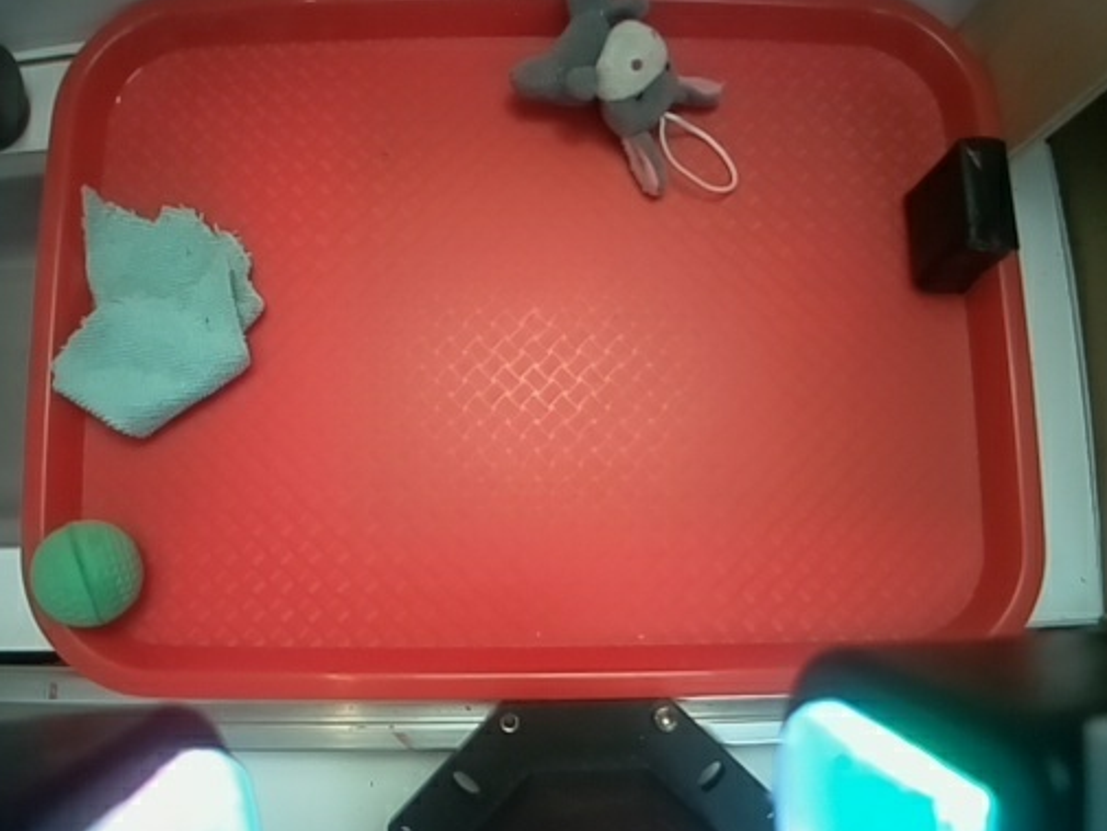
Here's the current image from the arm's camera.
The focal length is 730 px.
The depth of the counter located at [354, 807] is 11.2in.
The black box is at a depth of 10.4in.
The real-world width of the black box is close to 1.7in.
